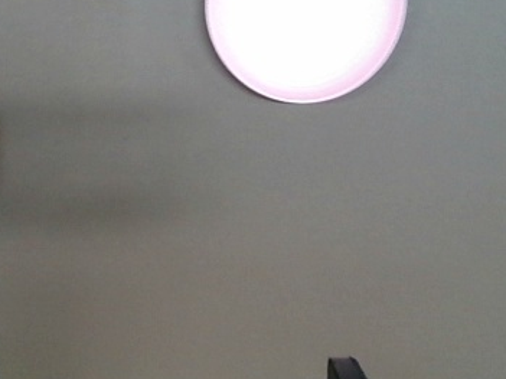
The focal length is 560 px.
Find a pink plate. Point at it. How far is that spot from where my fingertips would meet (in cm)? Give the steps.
Where the fingertips would meet: at (164, 368), depth ≈ 16.4 cm
Pink plate: at (304, 0), depth ≈ 56.2 cm
Ahead = object depth - fingertip depth = 56.2 - 16.4 = 39.8 cm
Right of the fingertips ≈ 11.6 cm
Down from the fingertips ≈ -22.6 cm
Straight-line distance = sqrt(ahead^2 + right^2 + down^2) = sqrt(39.8^2 + 11.6^2 + (-22.6)^2) = 47.2 cm
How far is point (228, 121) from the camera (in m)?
0.60
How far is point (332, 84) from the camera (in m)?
0.57
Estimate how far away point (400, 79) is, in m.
0.59
